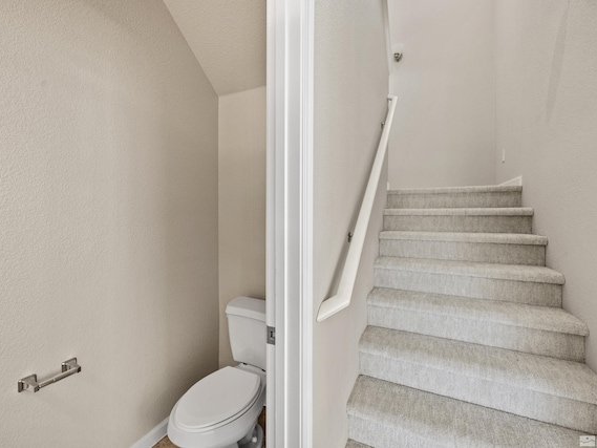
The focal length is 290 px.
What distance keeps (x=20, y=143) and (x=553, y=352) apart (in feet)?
7.78

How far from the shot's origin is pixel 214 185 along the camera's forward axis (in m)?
2.02

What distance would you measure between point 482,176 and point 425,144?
2.23ft

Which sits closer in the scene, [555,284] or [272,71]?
[272,71]

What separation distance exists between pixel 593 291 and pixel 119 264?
7.03 ft

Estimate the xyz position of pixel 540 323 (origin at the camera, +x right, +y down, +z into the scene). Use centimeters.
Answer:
(108, 44, 133)

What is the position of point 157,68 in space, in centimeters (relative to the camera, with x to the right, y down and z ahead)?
(-79, -87, 159)

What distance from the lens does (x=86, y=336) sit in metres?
1.27

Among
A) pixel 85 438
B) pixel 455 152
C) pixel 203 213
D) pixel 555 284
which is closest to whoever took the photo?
pixel 85 438

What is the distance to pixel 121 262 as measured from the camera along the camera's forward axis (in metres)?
1.42

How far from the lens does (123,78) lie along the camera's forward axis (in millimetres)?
1422

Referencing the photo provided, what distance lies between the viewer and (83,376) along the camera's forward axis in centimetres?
125

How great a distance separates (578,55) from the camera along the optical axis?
4.69ft

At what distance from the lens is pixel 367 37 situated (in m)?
1.57

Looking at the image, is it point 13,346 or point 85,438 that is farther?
point 85,438

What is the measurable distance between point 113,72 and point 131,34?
254mm

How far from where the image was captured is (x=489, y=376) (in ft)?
4.00

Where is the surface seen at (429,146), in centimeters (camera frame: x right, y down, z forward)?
(147, -88, 332)

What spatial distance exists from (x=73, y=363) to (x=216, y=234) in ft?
3.49

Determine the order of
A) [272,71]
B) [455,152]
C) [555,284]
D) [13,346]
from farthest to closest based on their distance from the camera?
1. [455,152]
2. [555,284]
3. [13,346]
4. [272,71]

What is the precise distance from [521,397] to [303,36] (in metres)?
1.54

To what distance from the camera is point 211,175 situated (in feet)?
6.55

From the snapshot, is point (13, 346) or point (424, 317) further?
point (424, 317)
